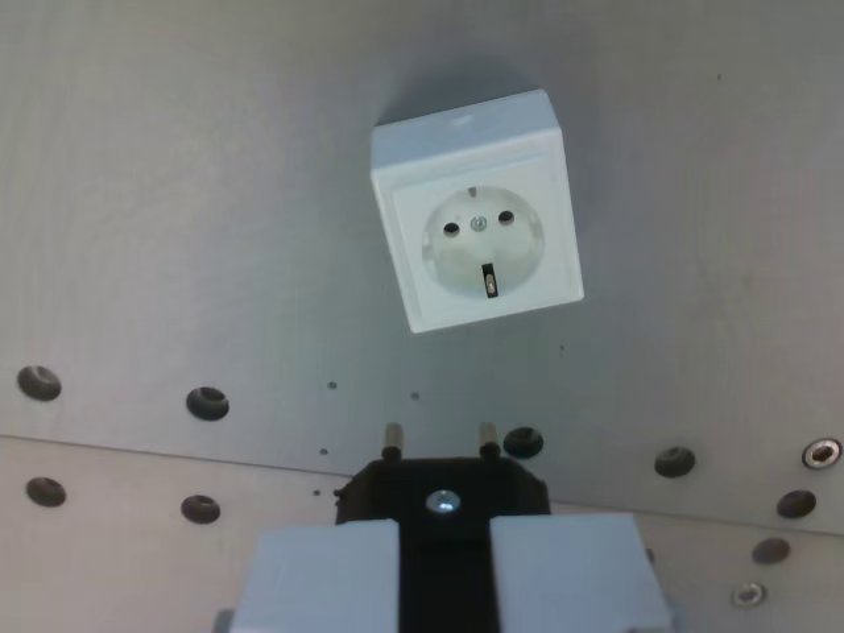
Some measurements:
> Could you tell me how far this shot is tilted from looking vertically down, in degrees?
Approx. 29 deg
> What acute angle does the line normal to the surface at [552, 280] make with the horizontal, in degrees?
Approx. 86 deg
